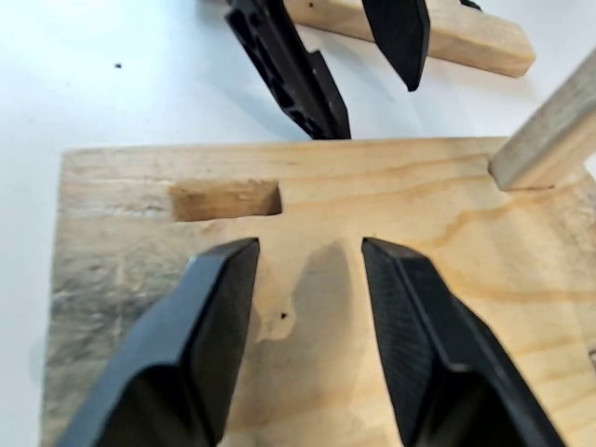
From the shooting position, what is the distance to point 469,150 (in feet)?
0.460

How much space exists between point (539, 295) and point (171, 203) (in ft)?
0.498

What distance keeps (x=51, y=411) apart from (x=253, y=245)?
69 mm

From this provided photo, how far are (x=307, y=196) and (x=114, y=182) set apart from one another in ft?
0.231

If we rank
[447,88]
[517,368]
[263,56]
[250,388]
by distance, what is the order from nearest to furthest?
1. [517,368]
2. [250,388]
3. [263,56]
4. [447,88]

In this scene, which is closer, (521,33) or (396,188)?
(396,188)

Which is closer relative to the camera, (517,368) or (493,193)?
(517,368)

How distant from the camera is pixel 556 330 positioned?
0.113 m

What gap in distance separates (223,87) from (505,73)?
0.215 metres

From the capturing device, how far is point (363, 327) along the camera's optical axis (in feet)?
0.336

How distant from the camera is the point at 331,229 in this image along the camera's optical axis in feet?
0.372

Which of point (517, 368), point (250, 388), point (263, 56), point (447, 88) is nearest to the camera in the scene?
point (517, 368)

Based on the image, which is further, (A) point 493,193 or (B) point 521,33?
(B) point 521,33

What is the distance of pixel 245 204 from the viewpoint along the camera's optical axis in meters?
0.119

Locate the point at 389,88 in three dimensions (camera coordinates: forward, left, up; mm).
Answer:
(183, -57, 96)

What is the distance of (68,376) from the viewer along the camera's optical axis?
76 millimetres

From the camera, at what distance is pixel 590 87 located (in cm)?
9.9

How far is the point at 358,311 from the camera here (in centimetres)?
10.4

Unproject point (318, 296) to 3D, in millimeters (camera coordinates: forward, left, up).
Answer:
(103, -6, -22)

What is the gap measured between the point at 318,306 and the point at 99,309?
0.225 feet

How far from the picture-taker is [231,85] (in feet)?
0.495

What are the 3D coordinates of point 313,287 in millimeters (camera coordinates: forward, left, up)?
(104, -4, -18)

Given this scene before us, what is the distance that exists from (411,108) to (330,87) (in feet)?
0.265
